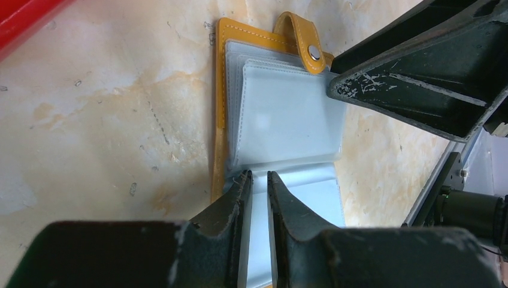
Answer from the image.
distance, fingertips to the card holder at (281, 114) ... 1.5 in.
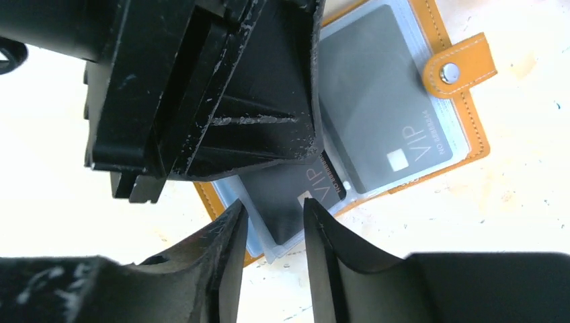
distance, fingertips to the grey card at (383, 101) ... 3.0 in.
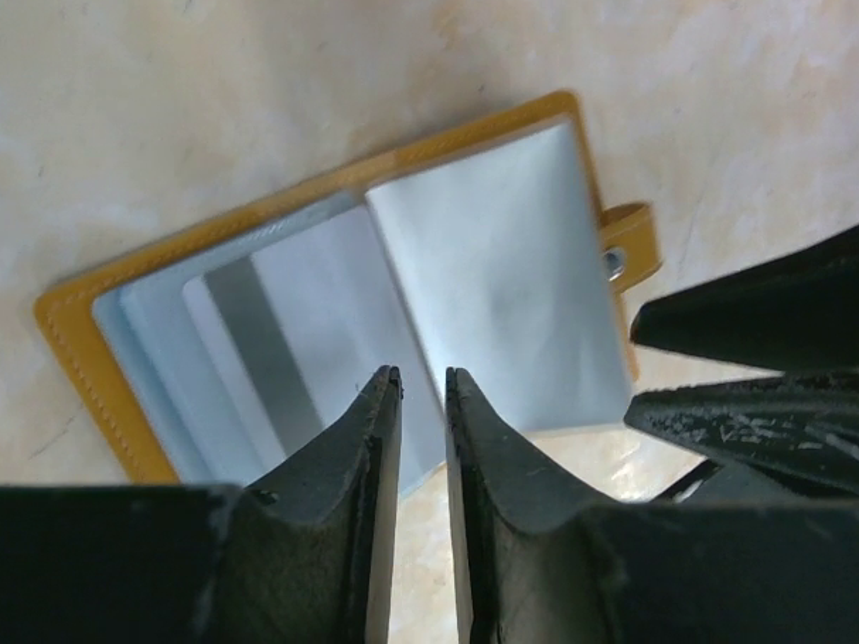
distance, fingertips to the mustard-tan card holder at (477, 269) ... 1.7 in.
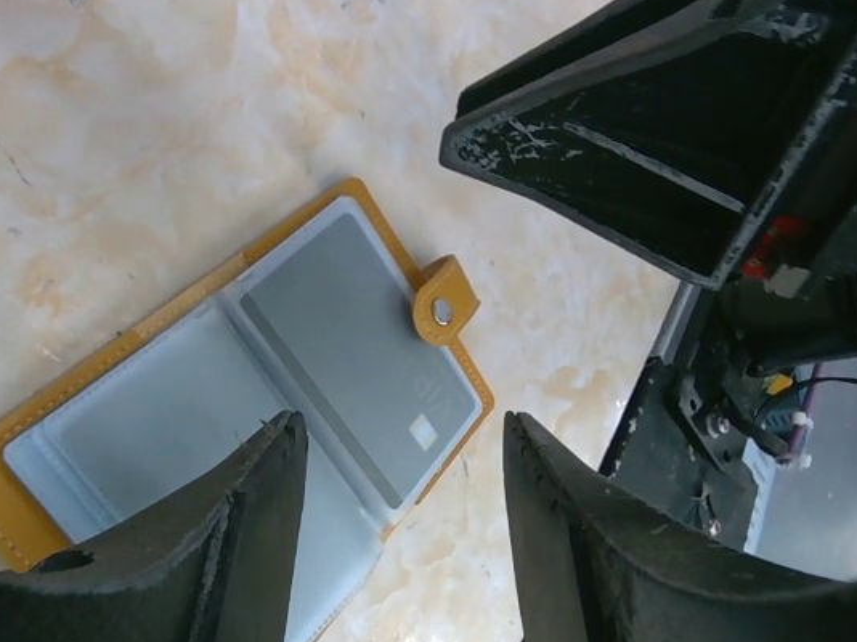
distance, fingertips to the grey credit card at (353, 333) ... 3.1 in.
